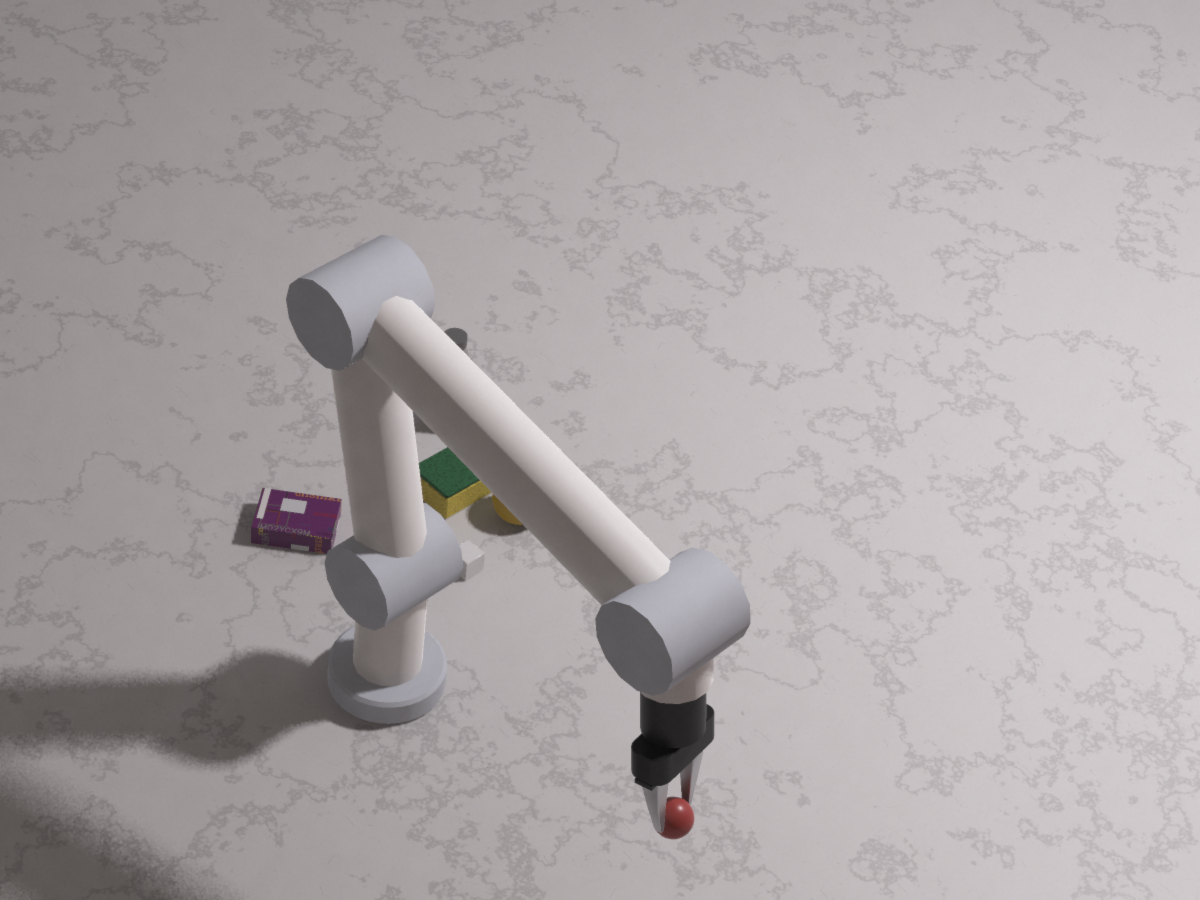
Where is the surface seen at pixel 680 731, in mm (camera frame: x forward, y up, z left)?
(2431, -271, -77)

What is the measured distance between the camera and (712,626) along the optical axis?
2360mm

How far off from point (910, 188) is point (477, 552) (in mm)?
1011

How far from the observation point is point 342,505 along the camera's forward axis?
3032mm

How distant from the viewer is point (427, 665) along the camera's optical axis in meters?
2.813

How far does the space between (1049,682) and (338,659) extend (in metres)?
0.824

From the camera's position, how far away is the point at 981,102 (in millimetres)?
3791

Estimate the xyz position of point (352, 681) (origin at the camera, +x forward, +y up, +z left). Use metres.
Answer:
(2.785, -0.255, 0.273)

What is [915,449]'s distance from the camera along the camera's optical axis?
3210 millimetres

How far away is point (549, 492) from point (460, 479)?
633 mm

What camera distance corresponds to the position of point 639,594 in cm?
235.1

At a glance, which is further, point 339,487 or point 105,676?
point 339,487

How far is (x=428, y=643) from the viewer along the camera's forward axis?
2837 millimetres

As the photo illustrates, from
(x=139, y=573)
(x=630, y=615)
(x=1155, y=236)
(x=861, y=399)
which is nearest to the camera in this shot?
(x=630, y=615)

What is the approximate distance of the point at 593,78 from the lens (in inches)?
146.99

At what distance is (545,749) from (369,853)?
0.794 feet

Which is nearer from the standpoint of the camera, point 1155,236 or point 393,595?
point 393,595

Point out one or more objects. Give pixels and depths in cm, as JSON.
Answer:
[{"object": "block", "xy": [471, 560], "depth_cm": 294.6}]
